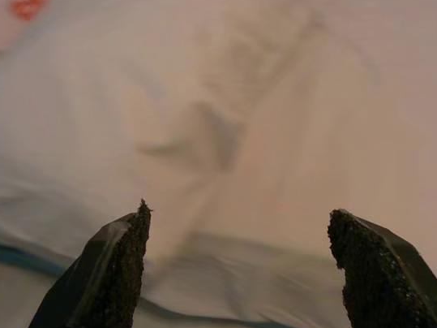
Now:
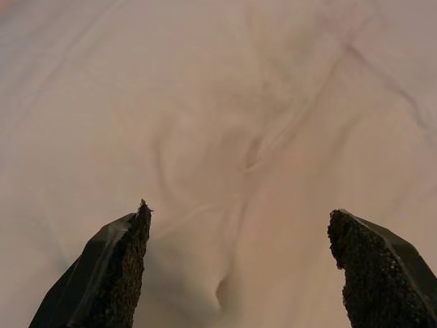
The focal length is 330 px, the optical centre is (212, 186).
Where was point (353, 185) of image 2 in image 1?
[328, 104]
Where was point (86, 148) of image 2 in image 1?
[175, 41]
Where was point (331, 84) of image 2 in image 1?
[308, 49]
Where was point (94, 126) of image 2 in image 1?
[177, 33]
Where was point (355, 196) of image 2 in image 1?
[330, 110]
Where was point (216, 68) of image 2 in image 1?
[239, 15]
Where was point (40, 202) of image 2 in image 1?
[155, 63]
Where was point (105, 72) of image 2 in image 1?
[176, 10]
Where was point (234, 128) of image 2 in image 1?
[251, 53]
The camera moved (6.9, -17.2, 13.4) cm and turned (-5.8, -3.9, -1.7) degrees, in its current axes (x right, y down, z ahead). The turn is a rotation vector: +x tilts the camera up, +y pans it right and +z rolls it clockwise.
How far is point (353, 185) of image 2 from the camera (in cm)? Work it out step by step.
Same point in image 1: (328, 104)
Lens distortion: small
Corrected for the turn = (328, 104) rotated by (5.8, 3.9, 1.7) degrees = (361, 69)
Parallax in y = 69 - 185 = -116 px
Pixels from centre = 69 - 186 = -117 px
Depth = (focal length * move down - pixels from centre * move ahead) / parallax = (330 * (-17.2) - (-117) * 13.4) / (-116) = (-5676 - (-1567.8)) / (-116) = -4108.2 / (-116) = 35.4 cm
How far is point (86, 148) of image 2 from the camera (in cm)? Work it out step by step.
Same point in image 1: (175, 41)
Lens distortion: small
Corrected for the turn = (175, 41) rotated by (5.8, 3.9, 1.7) degrees = (201, -1)
Parallax in y = -1 - 148 = -149 px
Pixels from centre = -1 - 186 = -187 px
Depth = (focal length * move down - pixels from centre * move ahead) / parallax = (330 * (-17.2) - (-187) * 13.4) / (-149) = (-5676 - (-2505.8)) / (-149) = -3170.2 / (-149) = 21.3 cm
